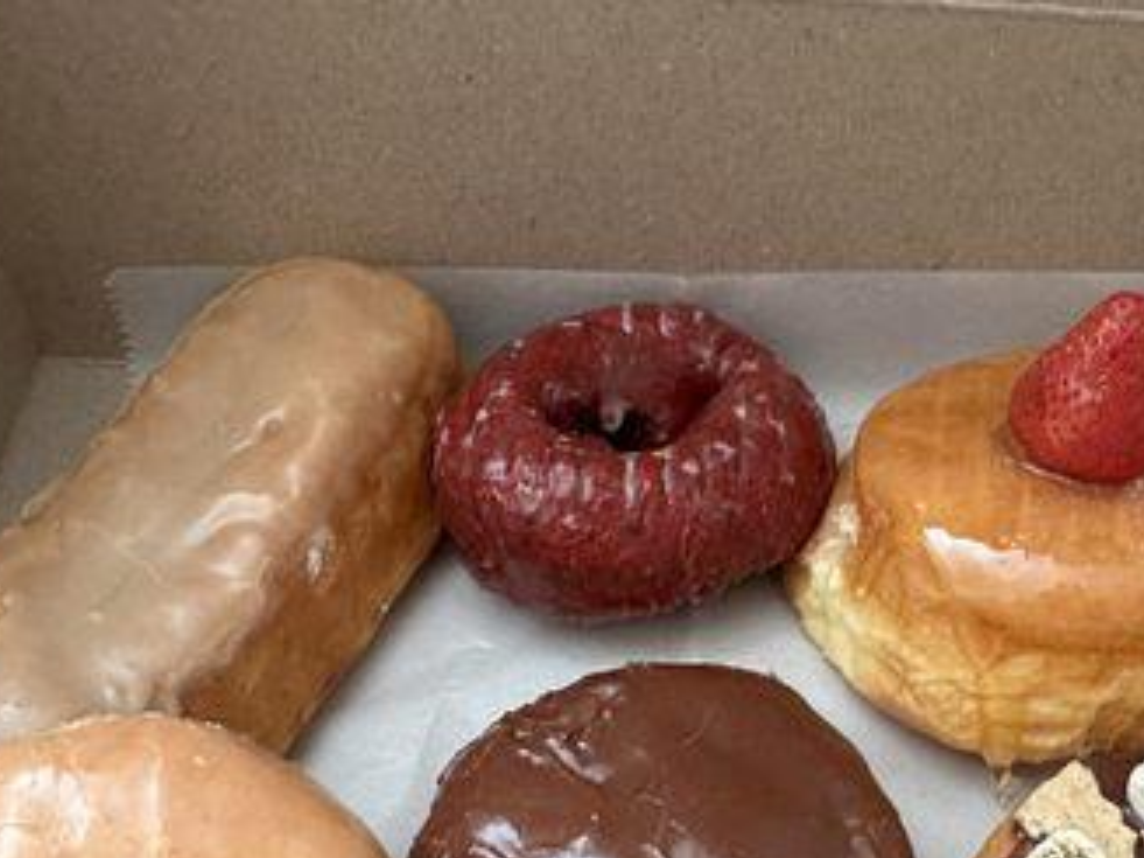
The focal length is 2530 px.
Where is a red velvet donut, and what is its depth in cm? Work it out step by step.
Pixel: (631, 464)
Edges: (435, 485), (830, 443)
Size in the image = sqrt((830 - 435)^2 + (485 - 443)^2) = 397 px
True size ≈ 7.5 cm
Distance from the camera = focal length * true size / size in the image = 2530 * 7.5 / 397 = 47.8 cm
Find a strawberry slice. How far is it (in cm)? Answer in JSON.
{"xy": [1103, 393], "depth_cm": 44.9}
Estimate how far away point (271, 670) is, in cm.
46.0
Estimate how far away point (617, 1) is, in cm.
46.6
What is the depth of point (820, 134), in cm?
48.8
